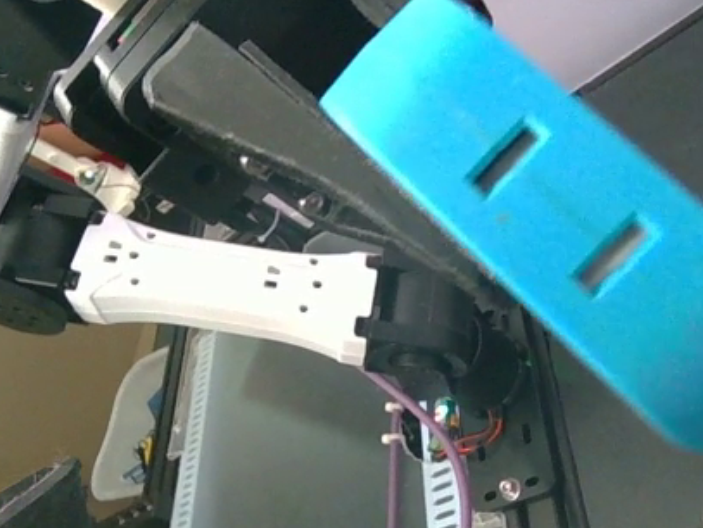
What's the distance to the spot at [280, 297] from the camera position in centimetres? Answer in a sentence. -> Its depth is about 44 centimetres.
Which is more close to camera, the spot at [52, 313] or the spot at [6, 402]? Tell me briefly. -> Going with the spot at [52, 313].
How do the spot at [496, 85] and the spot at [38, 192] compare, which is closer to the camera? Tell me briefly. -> The spot at [496, 85].
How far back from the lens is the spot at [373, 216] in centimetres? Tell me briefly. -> About 12 centimetres.
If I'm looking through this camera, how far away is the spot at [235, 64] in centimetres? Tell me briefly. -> Somewhere near 13 centimetres.
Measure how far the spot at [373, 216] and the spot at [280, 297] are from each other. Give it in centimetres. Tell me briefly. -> Roughly 32 centimetres.
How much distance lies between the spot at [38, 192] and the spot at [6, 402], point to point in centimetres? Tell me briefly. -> Straight line: 286 centimetres.
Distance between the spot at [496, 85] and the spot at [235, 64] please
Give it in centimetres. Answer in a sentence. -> I get 8 centimetres.
